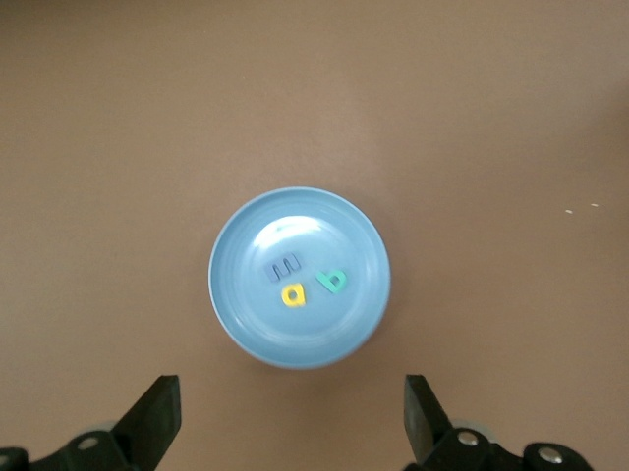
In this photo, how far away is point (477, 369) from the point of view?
17.46 inches

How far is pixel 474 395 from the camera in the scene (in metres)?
0.443

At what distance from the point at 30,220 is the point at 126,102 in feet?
0.570

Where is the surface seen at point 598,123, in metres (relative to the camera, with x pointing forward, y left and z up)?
(0.450, -0.334, 0.139)

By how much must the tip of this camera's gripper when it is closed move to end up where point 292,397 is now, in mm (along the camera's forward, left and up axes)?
(274, 19, -121)

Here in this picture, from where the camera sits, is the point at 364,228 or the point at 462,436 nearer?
the point at 462,436

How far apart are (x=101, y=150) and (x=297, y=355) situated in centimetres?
32.4

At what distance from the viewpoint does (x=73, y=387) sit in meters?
0.432

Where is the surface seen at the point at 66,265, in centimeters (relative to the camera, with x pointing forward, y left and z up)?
(43.3, 28.8, -2.9)

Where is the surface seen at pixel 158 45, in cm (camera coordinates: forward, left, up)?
(43.7, 18.4, 22.5)

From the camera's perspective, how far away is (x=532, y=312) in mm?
446

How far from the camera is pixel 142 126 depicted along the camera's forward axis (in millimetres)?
436

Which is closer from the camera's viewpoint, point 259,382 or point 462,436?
point 462,436

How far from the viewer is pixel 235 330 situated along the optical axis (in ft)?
1.372

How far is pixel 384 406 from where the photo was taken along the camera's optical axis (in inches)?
17.35

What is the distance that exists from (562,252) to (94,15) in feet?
2.009

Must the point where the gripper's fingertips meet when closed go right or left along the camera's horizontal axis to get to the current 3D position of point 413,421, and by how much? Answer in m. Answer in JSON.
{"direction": "right", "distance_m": 0.044}

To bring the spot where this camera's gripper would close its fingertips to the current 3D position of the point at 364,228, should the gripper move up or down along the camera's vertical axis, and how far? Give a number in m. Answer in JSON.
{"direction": "up", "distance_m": 0.075}

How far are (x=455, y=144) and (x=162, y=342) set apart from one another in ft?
1.346

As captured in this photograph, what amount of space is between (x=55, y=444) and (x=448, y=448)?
1.648ft

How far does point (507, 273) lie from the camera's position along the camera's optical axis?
44.5cm

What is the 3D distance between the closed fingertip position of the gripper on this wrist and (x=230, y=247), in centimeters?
28.0

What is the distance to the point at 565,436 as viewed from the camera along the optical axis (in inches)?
17.53

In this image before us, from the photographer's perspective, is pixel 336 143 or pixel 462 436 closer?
pixel 462 436

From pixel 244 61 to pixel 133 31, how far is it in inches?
5.22
